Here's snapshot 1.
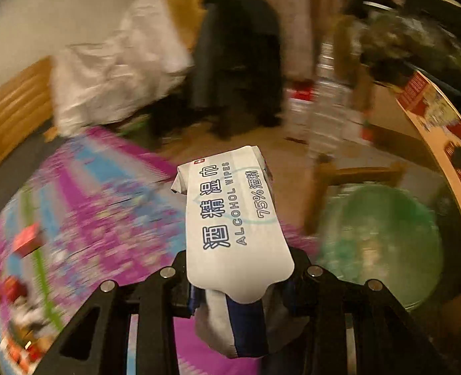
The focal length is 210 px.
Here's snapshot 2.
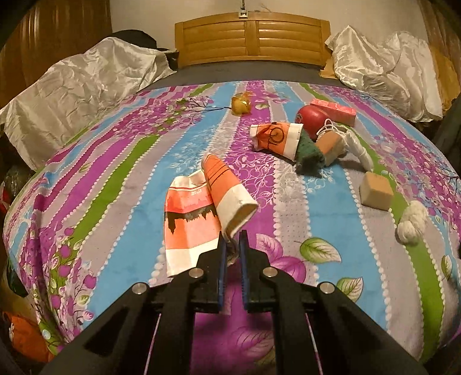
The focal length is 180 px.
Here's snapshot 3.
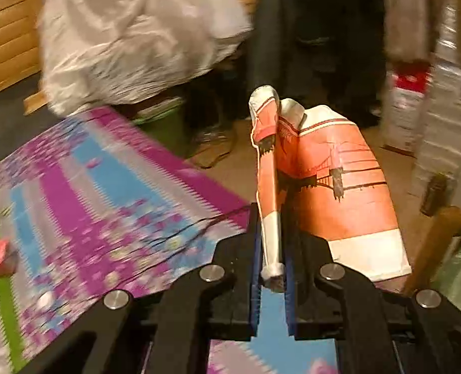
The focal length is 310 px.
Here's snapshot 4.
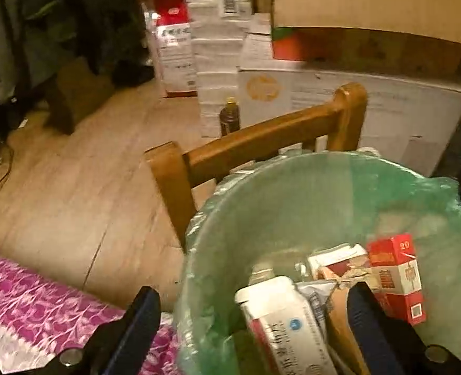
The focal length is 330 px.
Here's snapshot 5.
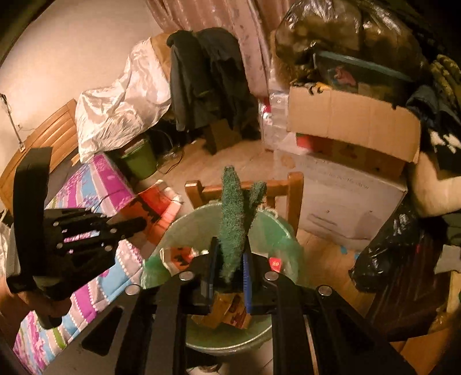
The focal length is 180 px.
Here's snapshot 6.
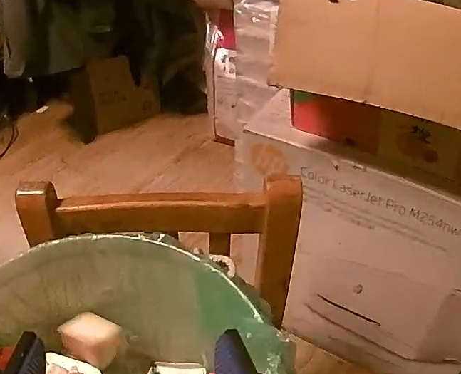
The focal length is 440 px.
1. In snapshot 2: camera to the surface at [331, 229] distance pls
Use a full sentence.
From the lens, the surface at [331, 229] is about 0.180 meters away.
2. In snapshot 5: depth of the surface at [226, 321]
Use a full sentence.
In camera coordinates, the surface at [226, 321] has a depth of 0.258 meters.
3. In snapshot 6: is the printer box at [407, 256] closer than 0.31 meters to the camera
No.
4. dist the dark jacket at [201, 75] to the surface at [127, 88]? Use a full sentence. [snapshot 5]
From the dark jacket at [201, 75] to the surface at [127, 88] it is 0.856 meters.
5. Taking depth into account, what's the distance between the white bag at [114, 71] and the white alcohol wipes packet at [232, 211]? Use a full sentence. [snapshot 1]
The vector from the white bag at [114, 71] to the white alcohol wipes packet at [232, 211] has a length of 1.383 meters.
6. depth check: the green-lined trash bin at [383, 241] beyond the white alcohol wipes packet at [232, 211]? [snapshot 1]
Yes.
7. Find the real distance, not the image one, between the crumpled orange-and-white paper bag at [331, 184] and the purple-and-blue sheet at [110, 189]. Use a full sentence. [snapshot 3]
The purple-and-blue sheet at [110, 189] lies at a distance from the crumpled orange-and-white paper bag at [331, 184] of about 0.512 meters.
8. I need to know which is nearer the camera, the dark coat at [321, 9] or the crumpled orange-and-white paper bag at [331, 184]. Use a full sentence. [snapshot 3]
Between the dark coat at [321, 9] and the crumpled orange-and-white paper bag at [331, 184], the one that comes first in depth is the crumpled orange-and-white paper bag.
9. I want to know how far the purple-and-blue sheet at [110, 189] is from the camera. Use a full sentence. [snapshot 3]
Along the camera's viewing axis, the purple-and-blue sheet at [110, 189] is 0.560 meters out.
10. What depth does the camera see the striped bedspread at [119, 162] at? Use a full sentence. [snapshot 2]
Seen from the camera, the striped bedspread at [119, 162] lies at a depth of 0.317 meters.
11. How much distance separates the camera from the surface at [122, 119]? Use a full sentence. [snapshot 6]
Relative to the camera, the surface at [122, 119] sits at a depth of 1.522 meters.
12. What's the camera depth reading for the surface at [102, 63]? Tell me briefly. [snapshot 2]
The depth of the surface at [102, 63] is 0.901 meters.
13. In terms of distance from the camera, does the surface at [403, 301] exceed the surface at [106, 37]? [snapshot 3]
No.
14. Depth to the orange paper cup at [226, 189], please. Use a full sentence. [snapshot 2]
The scene depth at the orange paper cup at [226, 189] is 0.109 meters.
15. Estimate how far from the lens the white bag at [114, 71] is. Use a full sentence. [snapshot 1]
Seen from the camera, the white bag at [114, 71] lies at a depth of 0.987 meters.
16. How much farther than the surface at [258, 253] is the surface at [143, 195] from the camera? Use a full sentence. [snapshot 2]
The distance from the camera to the surface at [143, 195] exceeds that to the surface at [258, 253] by 0.148 meters.
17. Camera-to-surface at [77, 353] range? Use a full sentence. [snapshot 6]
The distance between the lens and the surface at [77, 353] is 0.334 meters.
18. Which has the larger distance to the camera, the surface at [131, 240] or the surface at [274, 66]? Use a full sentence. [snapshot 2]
Between the surface at [131, 240] and the surface at [274, 66], the more distant from the lens is the surface at [274, 66].
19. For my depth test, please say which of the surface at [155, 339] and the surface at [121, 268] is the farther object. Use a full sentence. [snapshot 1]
Of the surface at [155, 339] and the surface at [121, 268], the more remote from the camera is the surface at [121, 268].
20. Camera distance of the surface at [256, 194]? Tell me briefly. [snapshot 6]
The depth of the surface at [256, 194] is 0.389 meters.
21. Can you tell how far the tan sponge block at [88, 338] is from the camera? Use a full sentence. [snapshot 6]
The tan sponge block at [88, 338] has a depth from the camera of 0.330 meters.
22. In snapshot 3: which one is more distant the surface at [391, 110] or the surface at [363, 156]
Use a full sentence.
Between the surface at [391, 110] and the surface at [363, 156], the more distant from the lens is the surface at [391, 110].
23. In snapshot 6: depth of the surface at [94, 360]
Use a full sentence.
The camera is separated from the surface at [94, 360] by 0.329 meters.
